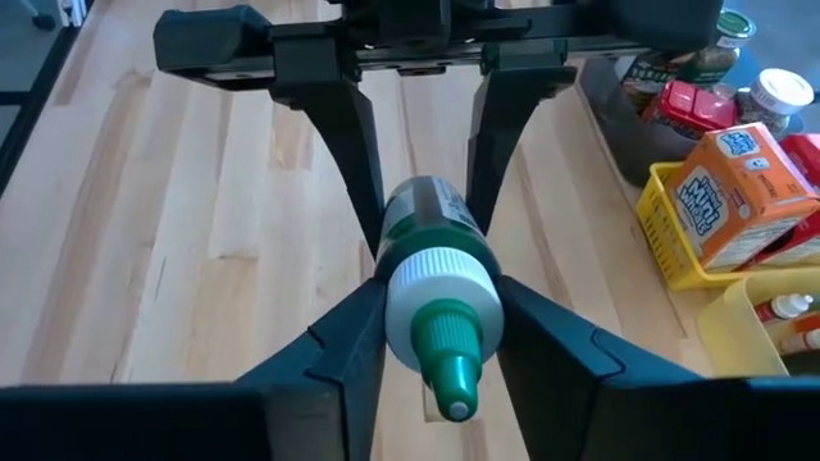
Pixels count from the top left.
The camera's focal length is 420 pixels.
Query: Tell me whether the green pointed cap at (445, 327) is left or right of the yellow tray at (682, 269) in the image.
Result: left
Query: If the small bottle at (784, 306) stays put, which way does the green pointed cap at (445, 327) go to reach it, right or left?
Result: right
Query: The green pointed cap at (445, 327) stays put; to reach it, must the yellow tray at (682, 269) move farther from the camera or closer to it?
Result: closer
